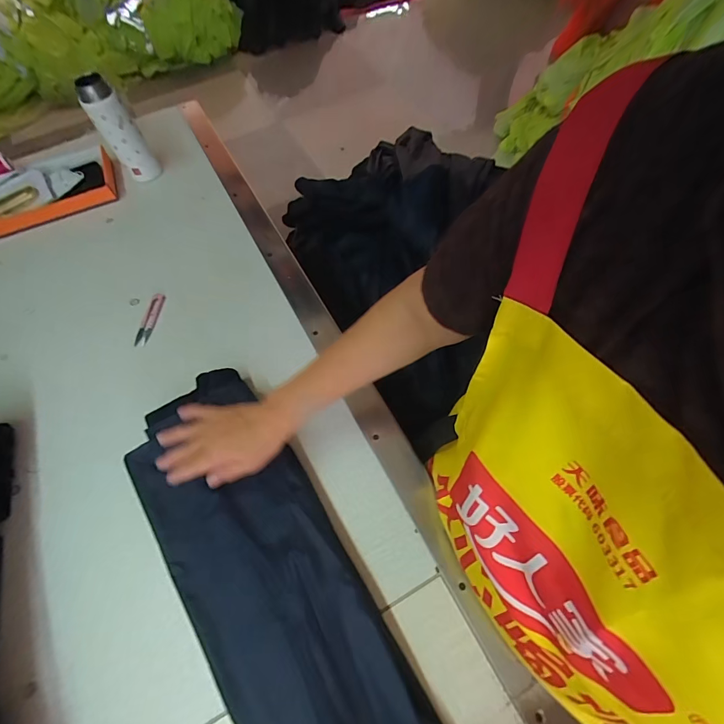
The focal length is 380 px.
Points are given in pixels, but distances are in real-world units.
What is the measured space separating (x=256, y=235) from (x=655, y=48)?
1779 millimetres

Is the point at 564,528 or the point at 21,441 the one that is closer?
the point at 564,528

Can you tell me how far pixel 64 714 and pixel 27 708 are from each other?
4.0 cm

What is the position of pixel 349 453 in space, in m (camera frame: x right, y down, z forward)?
(-0.017, 0.124, 0.507)

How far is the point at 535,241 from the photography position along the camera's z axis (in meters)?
0.208

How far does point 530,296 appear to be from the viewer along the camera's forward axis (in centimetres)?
21.9

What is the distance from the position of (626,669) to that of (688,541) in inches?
3.98

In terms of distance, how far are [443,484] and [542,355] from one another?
0.248 meters

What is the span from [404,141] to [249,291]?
619 mm

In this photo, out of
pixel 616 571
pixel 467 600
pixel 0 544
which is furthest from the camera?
pixel 0 544

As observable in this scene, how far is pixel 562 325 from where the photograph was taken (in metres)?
0.207

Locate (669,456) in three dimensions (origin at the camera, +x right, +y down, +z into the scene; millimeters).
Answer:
(140, 43, 172)

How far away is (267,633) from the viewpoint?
1.283 feet

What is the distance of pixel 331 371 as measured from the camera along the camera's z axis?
0.420 metres

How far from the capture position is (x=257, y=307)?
65.6 cm

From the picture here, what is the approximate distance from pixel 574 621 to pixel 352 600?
0.238 meters

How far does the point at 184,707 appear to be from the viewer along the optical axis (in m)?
0.401

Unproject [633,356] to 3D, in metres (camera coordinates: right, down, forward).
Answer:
(0.131, -0.003, 0.181)

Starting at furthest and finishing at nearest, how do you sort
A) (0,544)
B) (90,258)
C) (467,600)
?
(90,258) > (0,544) > (467,600)

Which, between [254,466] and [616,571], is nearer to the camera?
[616,571]

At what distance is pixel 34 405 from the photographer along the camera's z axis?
577 millimetres

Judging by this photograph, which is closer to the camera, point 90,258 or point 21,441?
point 21,441

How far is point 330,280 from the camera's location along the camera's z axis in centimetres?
102.6
